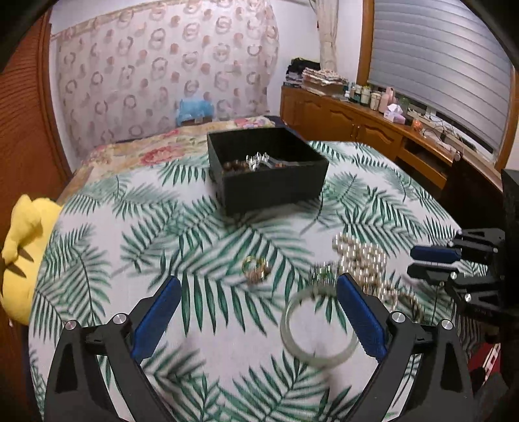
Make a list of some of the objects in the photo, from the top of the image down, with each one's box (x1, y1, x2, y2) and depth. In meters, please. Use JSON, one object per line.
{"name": "blue plastic bag", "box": [176, 99, 214, 126], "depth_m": 1.676}
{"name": "tissue box", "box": [383, 110, 405, 124], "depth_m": 0.990}
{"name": "black box", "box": [208, 128, 329, 215], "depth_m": 0.207}
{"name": "gold ring", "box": [242, 255, 271, 284], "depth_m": 0.179}
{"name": "silver jewelry", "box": [308, 262, 338, 294], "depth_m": 0.178}
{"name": "pale jade bangle", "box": [280, 284, 358, 369], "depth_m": 0.134}

